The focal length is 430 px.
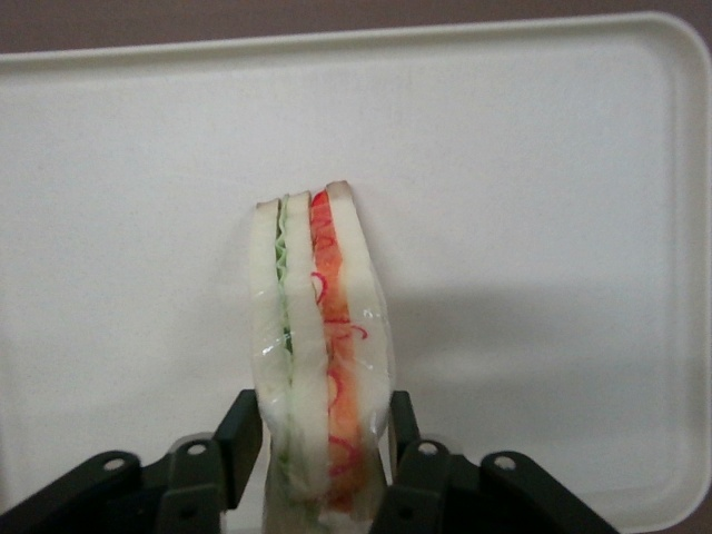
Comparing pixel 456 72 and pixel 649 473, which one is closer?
pixel 456 72

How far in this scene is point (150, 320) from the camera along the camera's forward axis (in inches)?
8.60

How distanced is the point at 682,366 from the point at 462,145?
168 millimetres

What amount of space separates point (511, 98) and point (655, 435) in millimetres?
197

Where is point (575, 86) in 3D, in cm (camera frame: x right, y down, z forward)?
(10.9, -9.4, 21.5)

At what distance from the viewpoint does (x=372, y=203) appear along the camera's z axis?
0.217 m

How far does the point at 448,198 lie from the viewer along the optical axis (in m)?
0.218

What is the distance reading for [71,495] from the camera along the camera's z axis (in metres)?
0.097

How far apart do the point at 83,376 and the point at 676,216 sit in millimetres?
317

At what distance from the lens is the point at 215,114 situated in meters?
0.210

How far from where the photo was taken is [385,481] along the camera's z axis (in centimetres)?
14.4

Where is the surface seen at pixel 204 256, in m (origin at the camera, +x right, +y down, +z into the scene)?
(-0.078, -0.008, 0.216)

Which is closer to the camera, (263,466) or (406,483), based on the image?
(406,483)

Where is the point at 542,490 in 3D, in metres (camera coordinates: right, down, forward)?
(0.042, 0.049, 0.098)

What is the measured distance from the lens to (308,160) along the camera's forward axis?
0.214 metres

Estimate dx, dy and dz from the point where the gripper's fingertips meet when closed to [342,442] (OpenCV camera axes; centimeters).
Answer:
(0.7, 0.1, -2.7)

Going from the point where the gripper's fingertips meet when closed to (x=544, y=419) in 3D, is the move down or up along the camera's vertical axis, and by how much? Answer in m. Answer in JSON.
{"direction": "down", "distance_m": 0.027}

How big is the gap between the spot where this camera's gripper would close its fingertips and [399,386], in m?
0.072

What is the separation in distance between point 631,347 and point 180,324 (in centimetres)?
23.7

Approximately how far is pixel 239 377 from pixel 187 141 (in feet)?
0.397

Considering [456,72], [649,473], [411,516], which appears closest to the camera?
[411,516]

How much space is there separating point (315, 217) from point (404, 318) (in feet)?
0.267

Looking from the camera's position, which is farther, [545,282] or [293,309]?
[545,282]

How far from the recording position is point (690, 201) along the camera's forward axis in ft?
0.729

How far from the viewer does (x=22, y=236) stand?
0.212m

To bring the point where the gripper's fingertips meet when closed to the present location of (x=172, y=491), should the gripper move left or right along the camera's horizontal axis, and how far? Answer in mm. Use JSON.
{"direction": "left", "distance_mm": 29}

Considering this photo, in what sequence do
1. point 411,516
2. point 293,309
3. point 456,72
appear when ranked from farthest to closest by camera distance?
1. point 456,72
2. point 293,309
3. point 411,516
